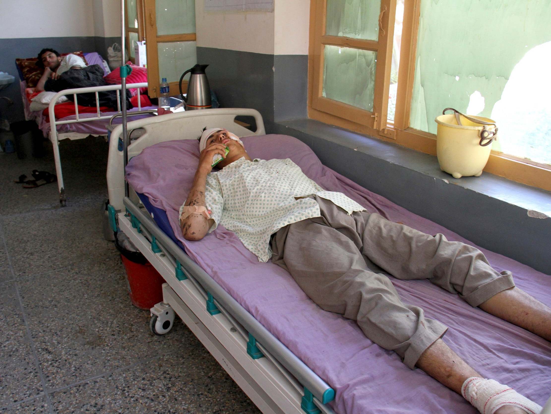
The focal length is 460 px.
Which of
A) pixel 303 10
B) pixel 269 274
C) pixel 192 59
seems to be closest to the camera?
pixel 269 274

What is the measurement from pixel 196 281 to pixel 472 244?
1170 mm

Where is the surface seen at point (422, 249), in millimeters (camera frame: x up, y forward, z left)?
(-158, 1702, -546)

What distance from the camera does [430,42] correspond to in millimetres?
2297

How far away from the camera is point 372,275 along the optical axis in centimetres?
152

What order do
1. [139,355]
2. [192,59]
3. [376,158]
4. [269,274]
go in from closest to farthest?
[269,274] → [139,355] → [376,158] → [192,59]

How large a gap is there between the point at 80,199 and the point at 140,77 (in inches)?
54.9

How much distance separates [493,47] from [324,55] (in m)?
1.20

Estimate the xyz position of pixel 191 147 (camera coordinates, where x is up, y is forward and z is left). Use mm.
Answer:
(341, 2627, 479)

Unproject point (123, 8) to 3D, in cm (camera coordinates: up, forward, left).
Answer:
(88, 204, 68)

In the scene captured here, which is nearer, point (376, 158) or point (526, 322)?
point (526, 322)

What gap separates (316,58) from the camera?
3.00 m

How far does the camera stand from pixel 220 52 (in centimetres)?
338

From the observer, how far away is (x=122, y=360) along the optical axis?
78.2 inches

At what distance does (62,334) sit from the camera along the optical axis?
7.07ft

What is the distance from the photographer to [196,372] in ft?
6.31

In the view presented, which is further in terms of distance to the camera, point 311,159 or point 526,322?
point 311,159

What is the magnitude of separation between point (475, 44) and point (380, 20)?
0.57 metres

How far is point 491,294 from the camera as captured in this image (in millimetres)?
1515

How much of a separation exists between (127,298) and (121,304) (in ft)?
0.20

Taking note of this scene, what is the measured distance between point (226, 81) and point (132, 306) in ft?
5.90

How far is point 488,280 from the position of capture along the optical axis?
1.55m

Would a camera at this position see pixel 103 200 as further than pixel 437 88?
Yes
